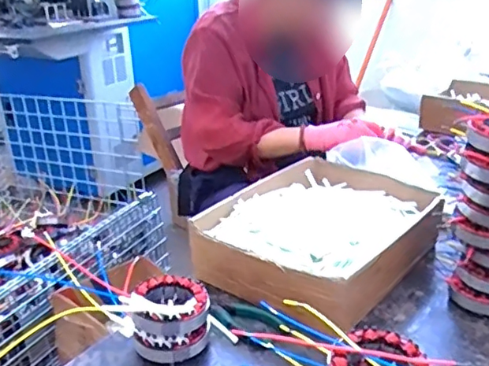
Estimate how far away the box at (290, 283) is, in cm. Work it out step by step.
Edges: (187, 232), (438, 232)
Actual size ≈ 35.9 cm
Size in the image = 438 − 187 = 251 px
Focal length ≈ 550 px
Distance from the camera = focal length × actual size / size in the image = 550 × 35.9 / 251 = 78.7 cm
